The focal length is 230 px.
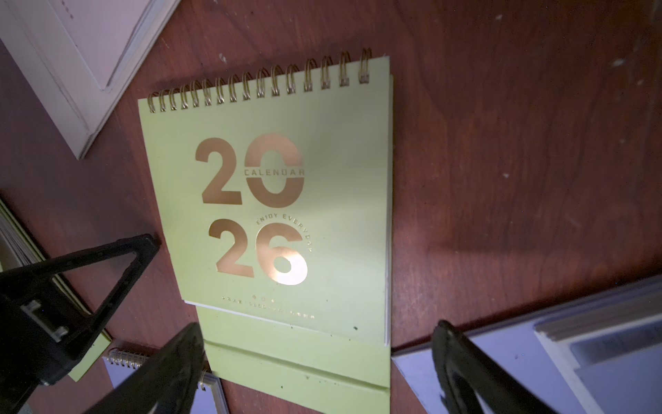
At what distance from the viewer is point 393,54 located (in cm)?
10.6

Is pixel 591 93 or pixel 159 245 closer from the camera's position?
pixel 591 93

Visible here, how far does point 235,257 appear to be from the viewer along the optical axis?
6.11 inches

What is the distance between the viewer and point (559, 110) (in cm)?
9.3

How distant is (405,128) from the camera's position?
0.368ft

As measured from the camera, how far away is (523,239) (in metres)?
0.11

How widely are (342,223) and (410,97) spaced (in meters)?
0.07

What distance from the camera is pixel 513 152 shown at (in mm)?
101

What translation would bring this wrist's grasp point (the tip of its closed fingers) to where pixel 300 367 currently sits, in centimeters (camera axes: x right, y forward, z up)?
(-1.5, 7.6, -6.2)

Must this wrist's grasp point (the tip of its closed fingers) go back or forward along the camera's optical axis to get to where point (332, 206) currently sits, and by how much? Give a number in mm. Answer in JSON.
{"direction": "forward", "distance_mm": 28}

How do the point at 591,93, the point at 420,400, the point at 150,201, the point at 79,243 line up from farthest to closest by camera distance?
the point at 79,243 > the point at 150,201 > the point at 420,400 > the point at 591,93

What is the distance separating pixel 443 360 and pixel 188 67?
0.19 metres

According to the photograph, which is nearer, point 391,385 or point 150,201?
point 391,385

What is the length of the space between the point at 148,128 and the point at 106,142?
0.06m

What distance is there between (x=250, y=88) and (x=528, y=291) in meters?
0.17

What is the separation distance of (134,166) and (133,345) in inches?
7.43

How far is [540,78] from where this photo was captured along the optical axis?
0.09m

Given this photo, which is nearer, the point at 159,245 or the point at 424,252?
the point at 424,252

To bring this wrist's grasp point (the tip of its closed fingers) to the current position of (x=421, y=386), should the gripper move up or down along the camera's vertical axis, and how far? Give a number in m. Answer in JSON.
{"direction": "down", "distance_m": 0.055}

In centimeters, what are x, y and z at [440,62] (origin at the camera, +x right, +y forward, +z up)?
(5.2, 10.1, 5.8)

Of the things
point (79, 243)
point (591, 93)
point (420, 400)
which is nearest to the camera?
point (591, 93)

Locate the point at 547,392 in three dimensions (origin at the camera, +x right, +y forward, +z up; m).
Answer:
(0.113, 0.115, -0.088)

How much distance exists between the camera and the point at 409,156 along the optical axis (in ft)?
0.38

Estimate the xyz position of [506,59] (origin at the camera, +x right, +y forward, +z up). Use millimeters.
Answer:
(76, 94, 55)

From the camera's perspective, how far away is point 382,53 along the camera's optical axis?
0.352 ft

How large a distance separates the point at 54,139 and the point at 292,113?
0.756 feet

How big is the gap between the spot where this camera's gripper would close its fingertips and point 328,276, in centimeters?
4.1
